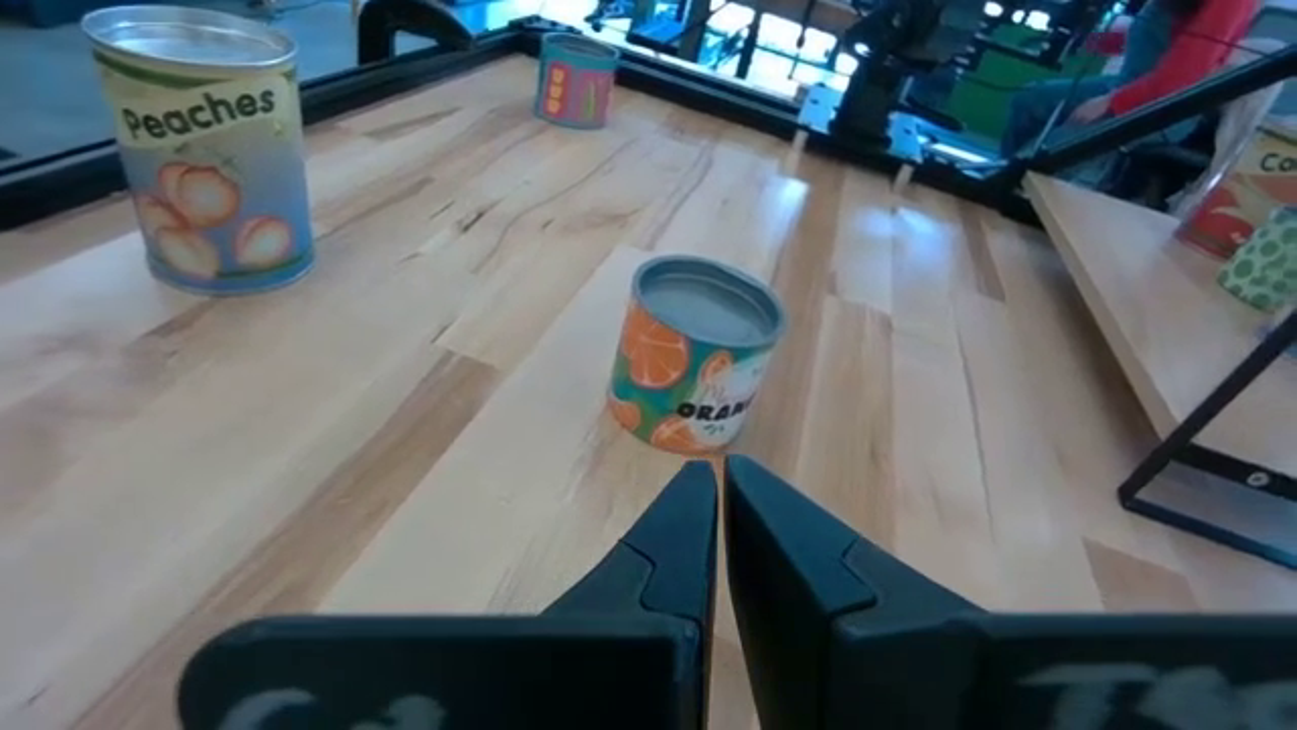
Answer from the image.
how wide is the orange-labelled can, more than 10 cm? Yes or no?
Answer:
No
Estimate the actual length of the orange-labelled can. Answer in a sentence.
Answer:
I make the orange-labelled can about 8.7 cm.
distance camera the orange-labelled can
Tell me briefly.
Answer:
25.3 cm or so.
